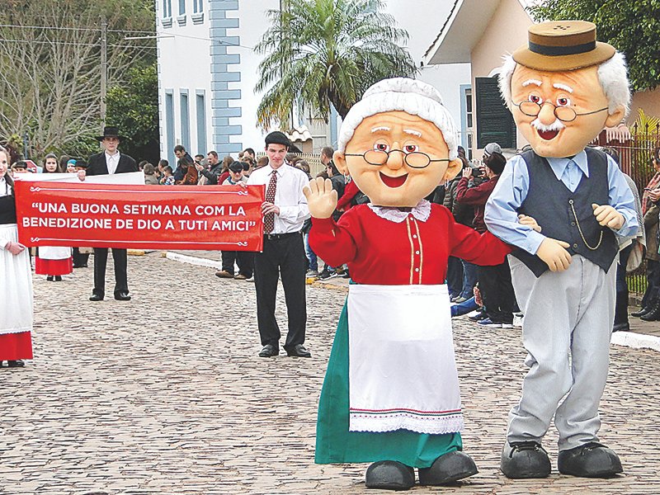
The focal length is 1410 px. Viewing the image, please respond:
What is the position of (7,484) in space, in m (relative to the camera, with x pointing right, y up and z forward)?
(-1.74, -1.28, 7.65)

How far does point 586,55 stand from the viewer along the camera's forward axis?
735cm

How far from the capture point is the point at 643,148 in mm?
16655

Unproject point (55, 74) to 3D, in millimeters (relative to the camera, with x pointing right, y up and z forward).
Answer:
(-9756, 6147, 50386)

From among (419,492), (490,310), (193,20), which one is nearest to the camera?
(419,492)

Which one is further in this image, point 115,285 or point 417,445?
point 115,285

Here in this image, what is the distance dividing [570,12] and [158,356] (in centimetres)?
1117

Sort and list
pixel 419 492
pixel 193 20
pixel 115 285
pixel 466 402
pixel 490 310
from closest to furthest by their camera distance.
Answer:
pixel 419 492
pixel 466 402
pixel 490 310
pixel 115 285
pixel 193 20

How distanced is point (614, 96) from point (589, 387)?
154 cm

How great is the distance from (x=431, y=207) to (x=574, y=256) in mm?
801

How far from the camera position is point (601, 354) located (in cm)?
727

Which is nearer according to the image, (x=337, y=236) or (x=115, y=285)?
(x=337, y=236)

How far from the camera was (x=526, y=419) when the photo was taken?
7.26 metres

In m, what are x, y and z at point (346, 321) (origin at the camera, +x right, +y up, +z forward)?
(0.09, -0.38, 7.29)

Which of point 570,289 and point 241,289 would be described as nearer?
point 570,289

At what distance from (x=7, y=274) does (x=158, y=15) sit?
36.8 m

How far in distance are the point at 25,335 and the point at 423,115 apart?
6031 millimetres

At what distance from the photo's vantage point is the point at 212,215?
47.3 ft

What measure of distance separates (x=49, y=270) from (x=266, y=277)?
990 cm

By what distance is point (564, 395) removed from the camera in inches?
287

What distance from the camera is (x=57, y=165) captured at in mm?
24957

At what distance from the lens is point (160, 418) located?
965cm

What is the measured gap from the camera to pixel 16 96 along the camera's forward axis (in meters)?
50.2
